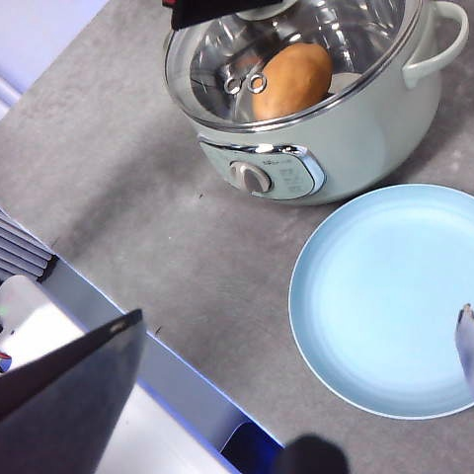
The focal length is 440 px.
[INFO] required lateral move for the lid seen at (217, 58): Left
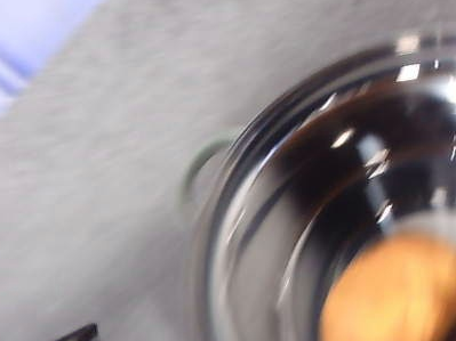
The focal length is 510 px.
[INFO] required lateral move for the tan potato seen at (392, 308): Right
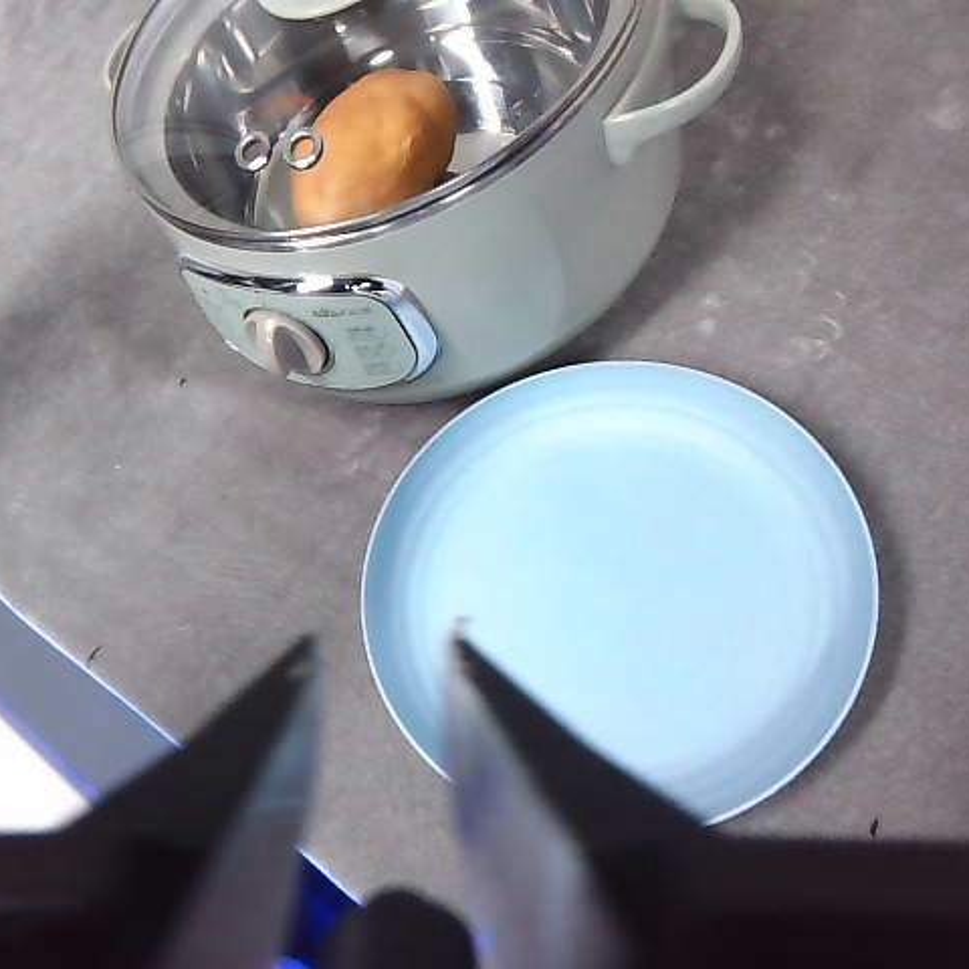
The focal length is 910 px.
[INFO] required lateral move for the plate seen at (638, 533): Right
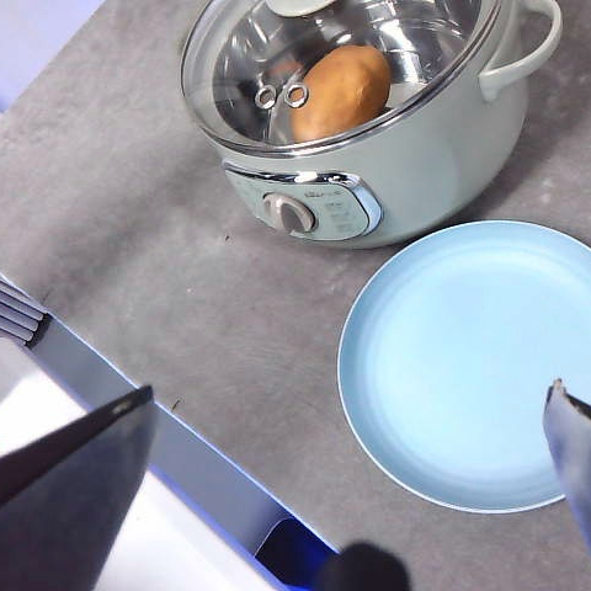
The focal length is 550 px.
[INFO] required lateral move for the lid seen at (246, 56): Left
